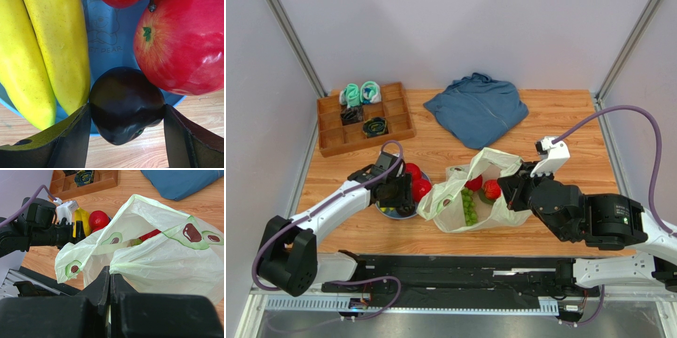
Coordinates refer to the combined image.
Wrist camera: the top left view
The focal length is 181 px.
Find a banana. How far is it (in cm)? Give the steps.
Pixel: (61, 51)
Opposite edges: (41, 50), (87, 35)
Span in pixels = √((87 − 41)² + (50 − 35)²) = 48 px
Actual span ≈ 3.4 cm
Depth = focal length × actual span ÷ span in pixels = 181 × 3.4 ÷ 48 = 12.8 cm
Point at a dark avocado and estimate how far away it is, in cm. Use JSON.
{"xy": [123, 95], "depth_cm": 13.1}
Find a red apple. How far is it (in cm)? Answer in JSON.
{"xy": [199, 38], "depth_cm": 9.8}
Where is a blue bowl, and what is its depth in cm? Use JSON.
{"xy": [115, 47], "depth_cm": 16.4}
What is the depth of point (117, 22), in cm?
15.5
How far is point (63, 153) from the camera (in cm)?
7.8
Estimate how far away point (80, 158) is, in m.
0.11
